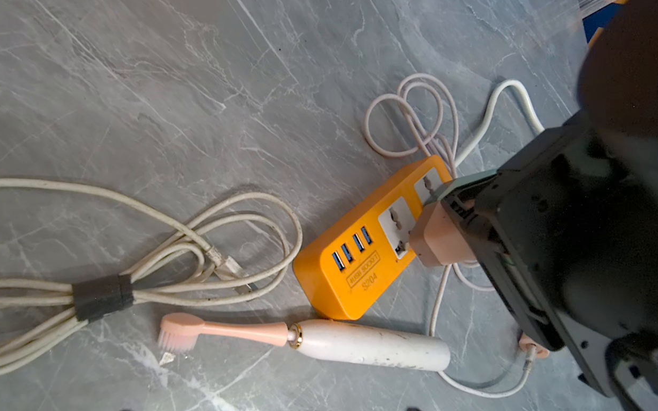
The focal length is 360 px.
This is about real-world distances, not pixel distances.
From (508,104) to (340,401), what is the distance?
0.397 meters

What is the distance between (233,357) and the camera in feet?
0.671

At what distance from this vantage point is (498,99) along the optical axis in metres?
0.472

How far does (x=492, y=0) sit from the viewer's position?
1.701 feet

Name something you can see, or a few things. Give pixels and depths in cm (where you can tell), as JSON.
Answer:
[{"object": "pink USB adapter", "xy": [434, 239], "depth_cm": 25.1}, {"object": "electric toothbrush", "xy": [374, 350], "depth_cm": 24.7}, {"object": "bundled white cable", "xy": [49, 294]}, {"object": "orange power strip", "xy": [357, 267], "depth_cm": 24.5}]

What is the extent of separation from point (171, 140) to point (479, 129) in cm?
33.9

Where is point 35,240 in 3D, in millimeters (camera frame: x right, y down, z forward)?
(-144, 16, 154)

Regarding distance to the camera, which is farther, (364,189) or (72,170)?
(364,189)

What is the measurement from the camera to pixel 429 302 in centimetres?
32.2

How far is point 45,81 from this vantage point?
0.172 m

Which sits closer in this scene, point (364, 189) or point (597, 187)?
point (597, 187)

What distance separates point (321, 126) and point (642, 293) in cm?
20.7

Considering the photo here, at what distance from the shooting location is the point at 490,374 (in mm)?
353

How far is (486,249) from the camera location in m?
0.175

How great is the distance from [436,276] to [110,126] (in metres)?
0.280

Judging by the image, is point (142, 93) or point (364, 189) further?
point (364, 189)

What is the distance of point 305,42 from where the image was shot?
296mm

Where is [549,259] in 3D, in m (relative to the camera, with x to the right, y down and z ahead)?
(0.084, 0.020, 0.155)
